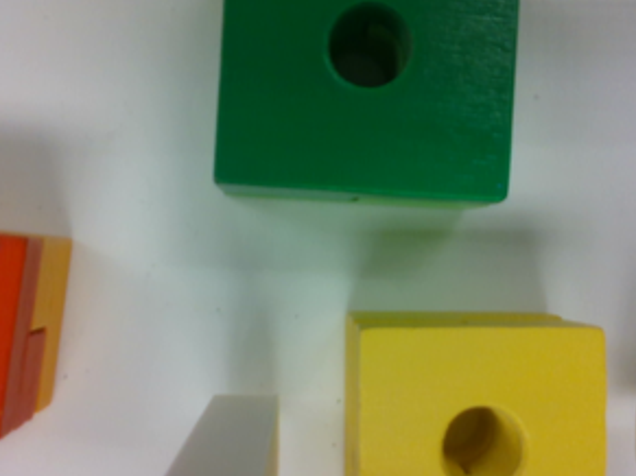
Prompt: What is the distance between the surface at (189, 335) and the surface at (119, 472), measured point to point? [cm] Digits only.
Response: 3.5

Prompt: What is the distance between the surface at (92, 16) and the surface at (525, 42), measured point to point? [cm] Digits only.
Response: 10.4

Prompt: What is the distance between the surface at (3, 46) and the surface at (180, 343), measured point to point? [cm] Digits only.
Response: 8.1

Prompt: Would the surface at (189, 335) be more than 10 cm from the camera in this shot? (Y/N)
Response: Y.

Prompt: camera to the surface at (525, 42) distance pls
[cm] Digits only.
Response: 16.5

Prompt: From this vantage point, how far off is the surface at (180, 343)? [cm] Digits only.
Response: 15.8

